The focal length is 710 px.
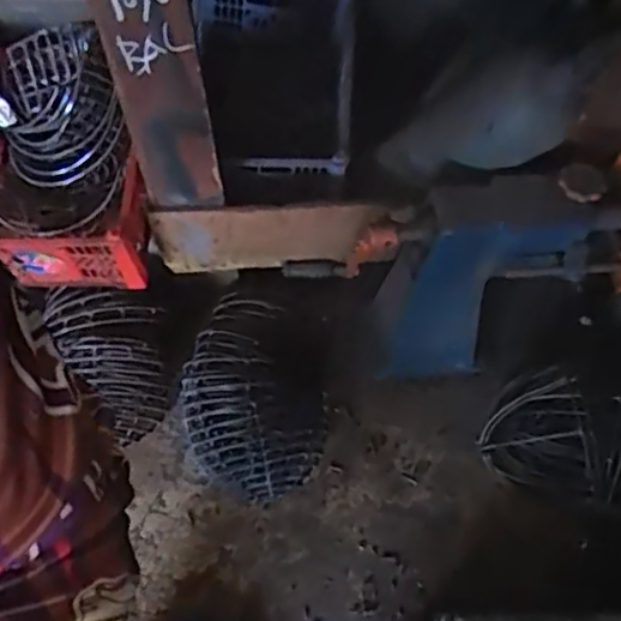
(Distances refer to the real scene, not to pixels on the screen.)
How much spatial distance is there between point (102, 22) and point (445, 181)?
515 millimetres

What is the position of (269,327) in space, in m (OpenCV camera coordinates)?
(-0.073, 0.031, 1.264)

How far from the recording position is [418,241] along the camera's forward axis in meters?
1.127

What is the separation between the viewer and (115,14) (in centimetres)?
88.0

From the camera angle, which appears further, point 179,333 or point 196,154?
point 179,333

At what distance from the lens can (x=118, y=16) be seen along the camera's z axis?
2.900 feet

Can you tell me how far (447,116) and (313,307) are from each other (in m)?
0.404

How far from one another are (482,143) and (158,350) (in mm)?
644

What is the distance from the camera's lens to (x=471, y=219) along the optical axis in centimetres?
106.1

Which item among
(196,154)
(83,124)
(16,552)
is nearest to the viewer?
(16,552)

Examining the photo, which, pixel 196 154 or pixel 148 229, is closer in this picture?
pixel 196 154

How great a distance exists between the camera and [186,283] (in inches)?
52.82

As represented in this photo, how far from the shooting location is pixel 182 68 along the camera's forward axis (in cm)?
92.9

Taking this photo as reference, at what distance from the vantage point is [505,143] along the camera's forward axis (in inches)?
41.61

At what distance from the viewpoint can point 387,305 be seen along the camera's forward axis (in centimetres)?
128.8

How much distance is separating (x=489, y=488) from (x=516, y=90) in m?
0.660

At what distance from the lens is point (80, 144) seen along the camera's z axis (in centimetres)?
123.7

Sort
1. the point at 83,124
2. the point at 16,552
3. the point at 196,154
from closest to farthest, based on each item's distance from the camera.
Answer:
1. the point at 16,552
2. the point at 196,154
3. the point at 83,124

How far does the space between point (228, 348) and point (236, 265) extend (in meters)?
0.171

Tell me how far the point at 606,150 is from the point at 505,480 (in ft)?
1.887

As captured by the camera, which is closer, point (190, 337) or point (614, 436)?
point (614, 436)

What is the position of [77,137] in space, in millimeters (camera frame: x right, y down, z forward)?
(-395, -293, 1231)

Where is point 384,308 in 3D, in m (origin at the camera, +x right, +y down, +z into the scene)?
(0.135, -0.003, 1.298)
